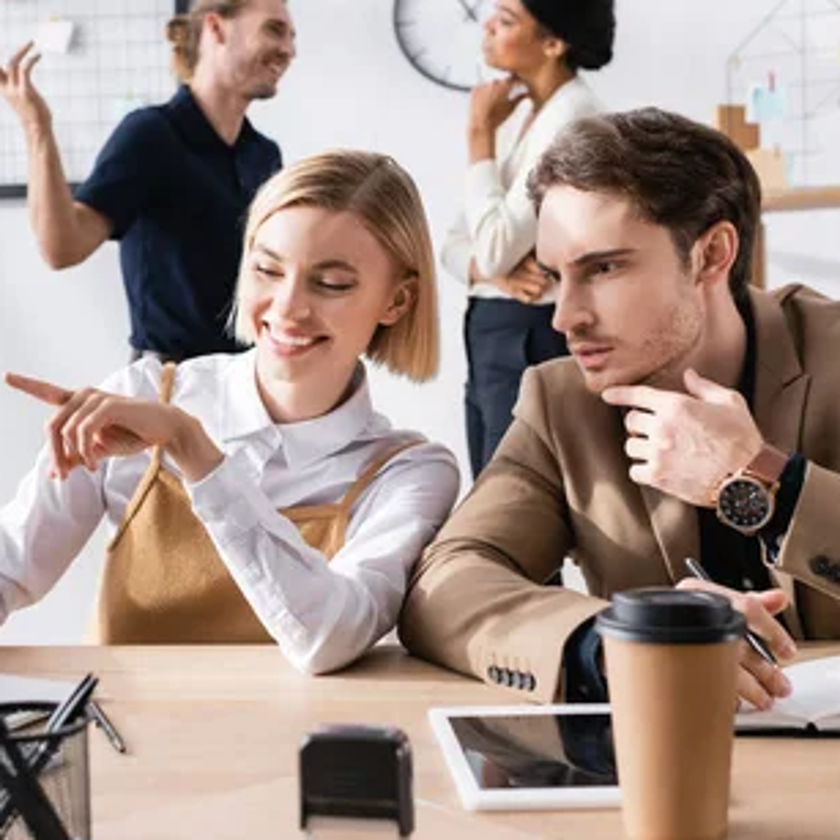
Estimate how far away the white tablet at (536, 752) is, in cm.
102.7
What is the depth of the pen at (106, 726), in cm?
112.9
